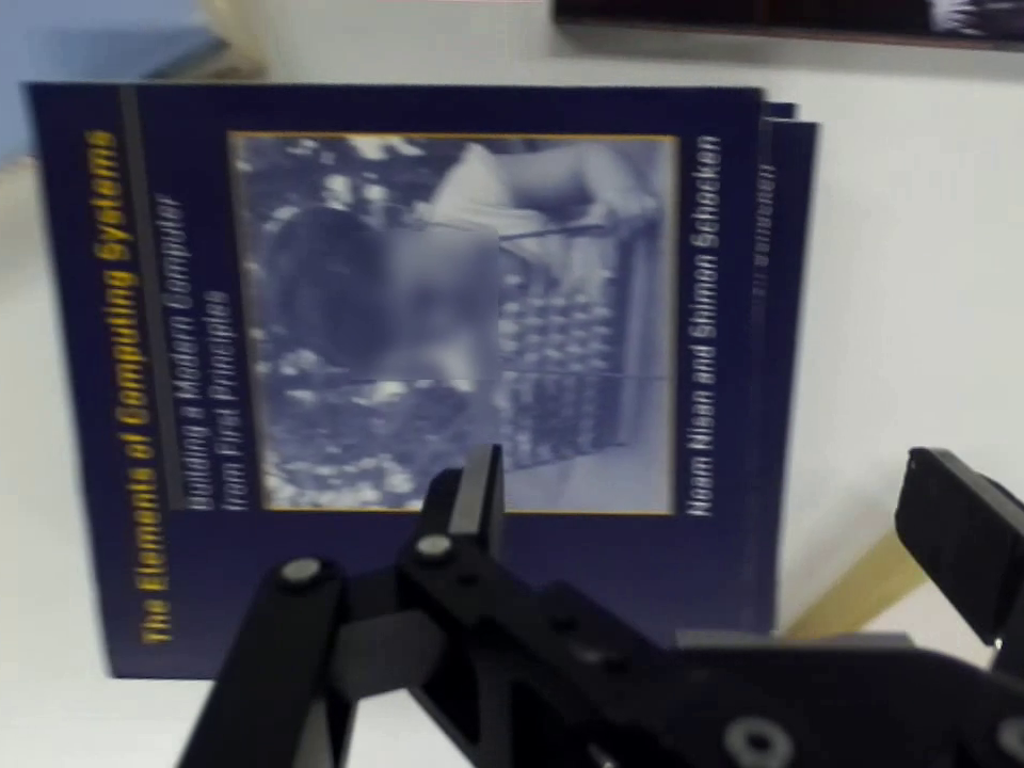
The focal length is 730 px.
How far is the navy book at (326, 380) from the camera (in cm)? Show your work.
True span ≈ 23.8 cm
Opposite edges: (72, 380), (789, 380)
Apparent span = 789 − 72 = 717 px
Depth = focal length × true span ÷ apparent span = 730 × 23.8 ÷ 717 = 24.2 cm
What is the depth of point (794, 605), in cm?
31.2
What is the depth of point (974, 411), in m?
0.30
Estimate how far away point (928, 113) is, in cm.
27.5
